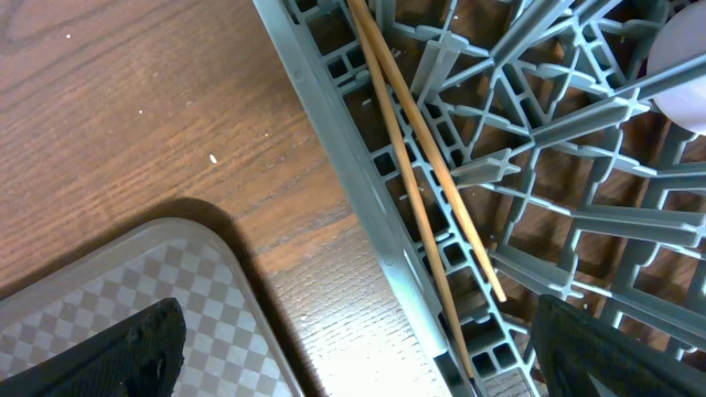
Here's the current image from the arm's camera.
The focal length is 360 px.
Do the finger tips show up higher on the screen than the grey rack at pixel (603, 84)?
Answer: no
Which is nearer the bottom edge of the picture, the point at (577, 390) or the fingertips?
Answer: the point at (577, 390)
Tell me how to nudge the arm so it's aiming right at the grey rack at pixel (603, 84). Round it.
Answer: 0.15 meters to the right and 0.05 meters up
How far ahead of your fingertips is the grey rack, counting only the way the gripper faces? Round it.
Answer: 0.14 meters
